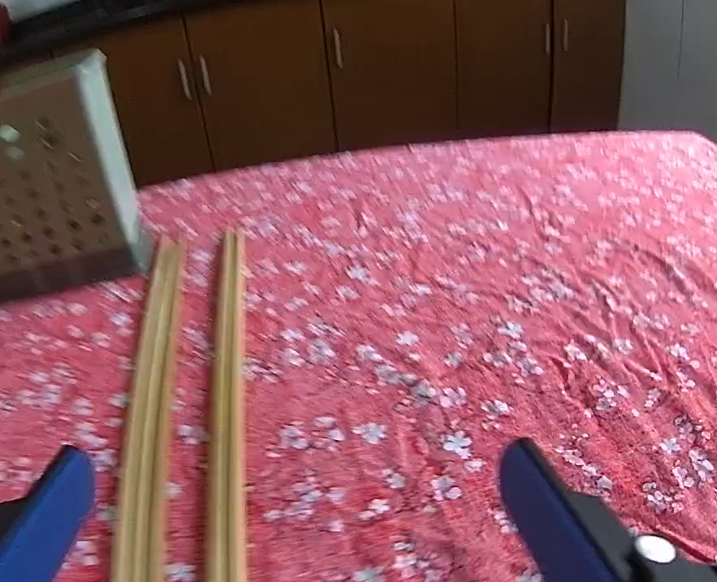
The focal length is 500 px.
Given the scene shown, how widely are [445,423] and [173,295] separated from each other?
17.9 cm

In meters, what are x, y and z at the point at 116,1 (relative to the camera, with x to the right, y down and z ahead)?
(-0.730, -0.930, 1.254)

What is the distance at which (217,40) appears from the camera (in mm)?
1228

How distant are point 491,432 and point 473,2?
5.056ft

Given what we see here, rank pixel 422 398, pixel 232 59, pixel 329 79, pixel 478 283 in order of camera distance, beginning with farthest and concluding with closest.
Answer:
pixel 329 79
pixel 232 59
pixel 478 283
pixel 422 398

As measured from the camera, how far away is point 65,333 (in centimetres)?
26.9

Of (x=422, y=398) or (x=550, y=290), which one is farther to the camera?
(x=550, y=290)

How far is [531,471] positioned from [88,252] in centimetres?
30.1

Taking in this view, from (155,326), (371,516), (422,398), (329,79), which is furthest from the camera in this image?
(329,79)

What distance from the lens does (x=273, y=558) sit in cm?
16.3

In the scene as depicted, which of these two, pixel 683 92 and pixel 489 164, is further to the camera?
pixel 683 92

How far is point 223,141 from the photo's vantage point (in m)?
1.40

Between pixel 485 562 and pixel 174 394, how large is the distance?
0.16 m

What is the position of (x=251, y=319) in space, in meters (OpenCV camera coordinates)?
(-0.059, 0.016, 0.275)

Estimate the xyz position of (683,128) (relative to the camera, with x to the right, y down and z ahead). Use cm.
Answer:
(119.9, -58.7, 147.8)

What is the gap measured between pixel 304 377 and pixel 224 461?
0.06 meters

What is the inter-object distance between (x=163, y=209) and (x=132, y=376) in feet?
0.63

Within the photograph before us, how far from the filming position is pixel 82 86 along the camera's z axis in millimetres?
233

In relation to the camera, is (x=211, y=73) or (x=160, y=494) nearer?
(x=160, y=494)

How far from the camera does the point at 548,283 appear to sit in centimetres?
29.0

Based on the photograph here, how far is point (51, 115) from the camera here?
236mm

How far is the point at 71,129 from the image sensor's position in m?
0.24

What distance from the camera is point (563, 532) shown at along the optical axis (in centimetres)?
8.0
